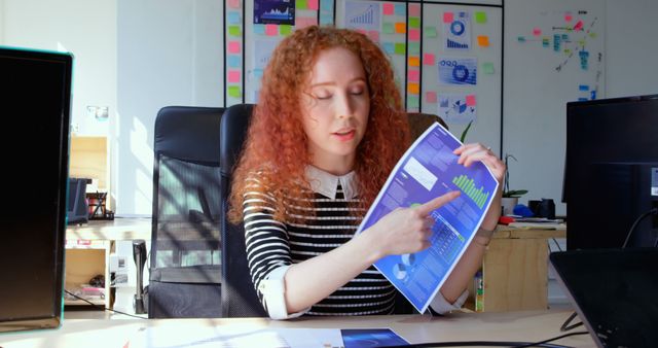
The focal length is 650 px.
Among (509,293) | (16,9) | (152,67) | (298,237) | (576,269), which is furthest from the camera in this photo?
(16,9)

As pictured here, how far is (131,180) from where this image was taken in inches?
150

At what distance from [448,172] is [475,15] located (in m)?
3.39

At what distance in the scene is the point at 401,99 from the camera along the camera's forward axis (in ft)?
4.62

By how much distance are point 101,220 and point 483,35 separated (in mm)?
2661

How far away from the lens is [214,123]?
232cm

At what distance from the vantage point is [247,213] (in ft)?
3.97

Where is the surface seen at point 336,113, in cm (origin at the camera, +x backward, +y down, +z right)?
(-117, -11, 1)

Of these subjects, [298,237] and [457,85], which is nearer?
[298,237]

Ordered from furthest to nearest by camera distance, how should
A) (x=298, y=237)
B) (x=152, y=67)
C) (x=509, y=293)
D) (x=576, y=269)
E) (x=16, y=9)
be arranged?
(x=16, y=9) > (x=152, y=67) > (x=509, y=293) > (x=298, y=237) > (x=576, y=269)

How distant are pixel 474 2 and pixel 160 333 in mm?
3684

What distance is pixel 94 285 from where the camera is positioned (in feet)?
10.0

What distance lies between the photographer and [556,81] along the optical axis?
4.26 metres

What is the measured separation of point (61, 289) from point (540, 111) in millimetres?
3970

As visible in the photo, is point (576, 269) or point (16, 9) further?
point (16, 9)

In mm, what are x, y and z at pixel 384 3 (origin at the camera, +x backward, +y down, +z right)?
(-4102, -1082, 350)

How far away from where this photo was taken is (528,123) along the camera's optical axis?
13.9 feet

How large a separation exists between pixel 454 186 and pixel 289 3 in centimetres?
318

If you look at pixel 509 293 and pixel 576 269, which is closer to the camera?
pixel 576 269

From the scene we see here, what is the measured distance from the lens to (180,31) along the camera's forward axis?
3889 millimetres

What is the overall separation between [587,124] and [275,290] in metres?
0.61

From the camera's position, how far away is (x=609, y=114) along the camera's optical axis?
1.10 meters

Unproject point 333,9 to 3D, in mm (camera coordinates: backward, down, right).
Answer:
(-4059, -1032, 29)
